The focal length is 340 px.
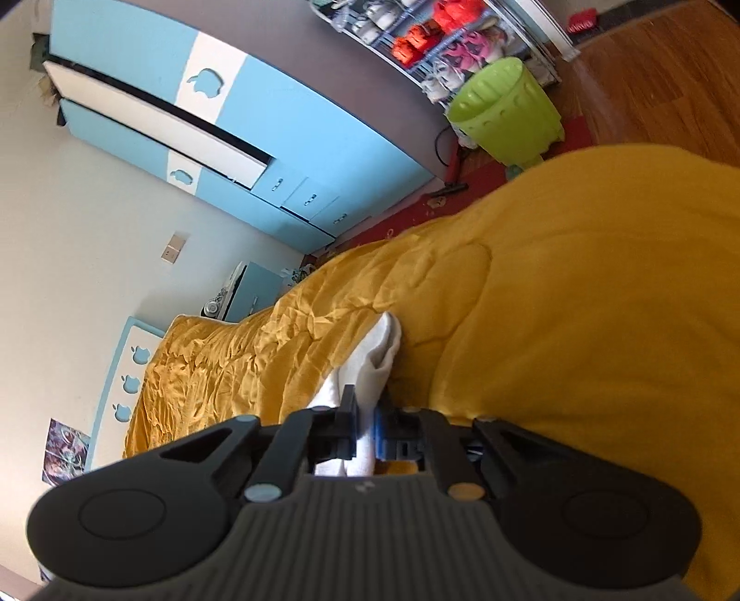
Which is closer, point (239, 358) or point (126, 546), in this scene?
point (126, 546)

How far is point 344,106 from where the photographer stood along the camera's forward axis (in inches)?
40.63

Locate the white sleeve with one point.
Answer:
(370, 356)

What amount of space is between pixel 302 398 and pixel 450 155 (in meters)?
1.30

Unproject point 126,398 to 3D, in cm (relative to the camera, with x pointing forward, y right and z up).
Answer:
(147.6, -127.9, -46.2)

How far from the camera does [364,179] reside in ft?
4.38

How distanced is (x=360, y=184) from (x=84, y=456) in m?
2.03

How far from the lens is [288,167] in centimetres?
136.0

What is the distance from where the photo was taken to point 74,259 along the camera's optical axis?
1.42 m

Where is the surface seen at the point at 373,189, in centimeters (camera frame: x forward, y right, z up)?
(138.5, 2.8, 51.0)

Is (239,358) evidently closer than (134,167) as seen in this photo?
Yes

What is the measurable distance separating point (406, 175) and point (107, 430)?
1942mm

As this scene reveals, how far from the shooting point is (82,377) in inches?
54.66

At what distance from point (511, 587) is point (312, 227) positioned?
187.3cm

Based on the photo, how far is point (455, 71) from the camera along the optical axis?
1.02m

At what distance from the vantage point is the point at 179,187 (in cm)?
175.7

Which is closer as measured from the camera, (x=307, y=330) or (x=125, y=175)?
(x=307, y=330)

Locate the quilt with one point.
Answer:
(578, 324)

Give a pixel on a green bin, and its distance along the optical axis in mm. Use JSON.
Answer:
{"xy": [507, 109], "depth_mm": 789}

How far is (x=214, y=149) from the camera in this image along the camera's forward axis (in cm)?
128.6
